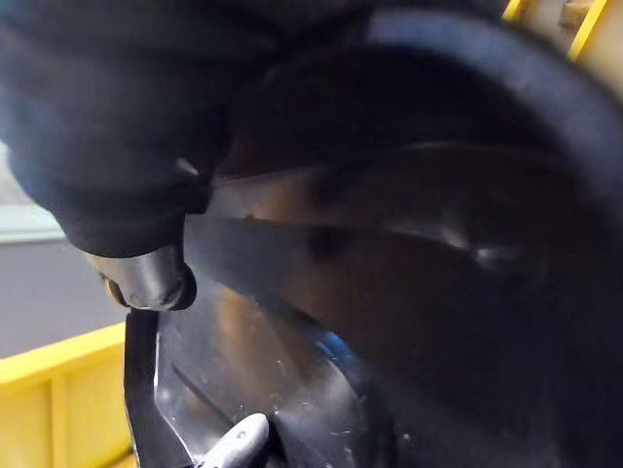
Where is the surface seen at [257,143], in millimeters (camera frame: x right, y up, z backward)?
(-16, 34, -101)

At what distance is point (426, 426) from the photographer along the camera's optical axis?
3.36 inches

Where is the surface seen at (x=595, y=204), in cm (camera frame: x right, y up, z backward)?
(8.0, 1.1, -8.1)

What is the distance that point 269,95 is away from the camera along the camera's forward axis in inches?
3.38

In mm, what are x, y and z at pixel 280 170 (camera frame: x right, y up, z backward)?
(-8, 27, -107)

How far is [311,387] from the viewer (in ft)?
0.340

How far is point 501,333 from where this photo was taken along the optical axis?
8.3 centimetres

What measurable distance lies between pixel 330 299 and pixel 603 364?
7.4 cm

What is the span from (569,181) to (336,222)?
68mm

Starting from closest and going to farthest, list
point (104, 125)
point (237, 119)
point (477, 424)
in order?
point (104, 125) → point (477, 424) → point (237, 119)

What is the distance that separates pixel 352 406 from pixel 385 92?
94 millimetres

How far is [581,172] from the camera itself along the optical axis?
0.082m

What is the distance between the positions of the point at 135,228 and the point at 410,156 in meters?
0.085

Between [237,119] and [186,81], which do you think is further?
[237,119]

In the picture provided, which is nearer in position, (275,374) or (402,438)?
(402,438)

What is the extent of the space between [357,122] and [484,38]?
41 millimetres

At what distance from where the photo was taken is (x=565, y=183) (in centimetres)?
8.3

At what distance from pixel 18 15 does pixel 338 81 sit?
0.115m

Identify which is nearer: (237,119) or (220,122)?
(220,122)

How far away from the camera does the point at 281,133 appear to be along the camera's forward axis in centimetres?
8.9

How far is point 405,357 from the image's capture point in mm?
92

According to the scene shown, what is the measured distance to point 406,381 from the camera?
9.0 cm

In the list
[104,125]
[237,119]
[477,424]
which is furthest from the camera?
[237,119]
